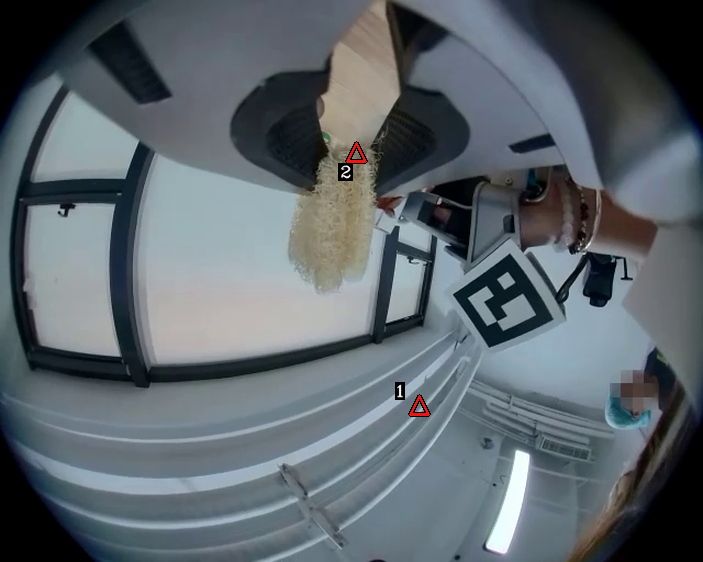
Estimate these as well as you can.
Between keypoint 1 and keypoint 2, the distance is 138.2 cm.
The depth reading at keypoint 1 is 94.9 cm.
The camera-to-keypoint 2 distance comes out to 6.7 cm.
